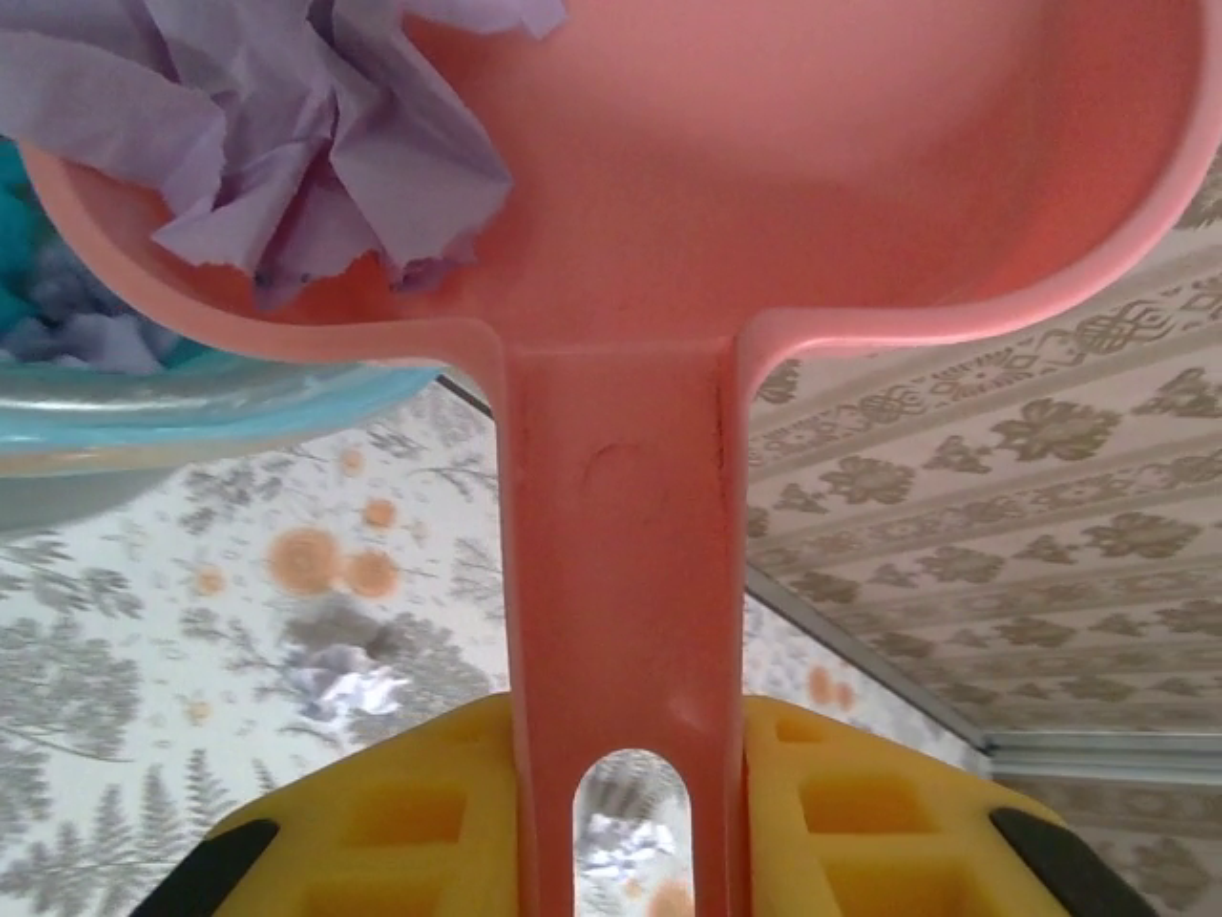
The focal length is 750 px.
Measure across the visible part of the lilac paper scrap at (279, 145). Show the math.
Actual span ≈ 5.3 cm
Endpoints: (39, 145), (491, 145)
Span in the image = 491 − 39 = 452 px
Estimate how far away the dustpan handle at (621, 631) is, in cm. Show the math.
Actual span ≈ 2.3 cm
Endpoints: (509, 632), (742, 630)
Span in the image = √((742 − 509)² + (632 − 630)²) = 233 px
Distance from the camera = focal length × actual span ÷ span in the image = 750 × 2.3 ÷ 233 = 7.4 cm
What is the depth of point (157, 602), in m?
0.382
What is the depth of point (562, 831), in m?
0.075
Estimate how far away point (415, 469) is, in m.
0.497
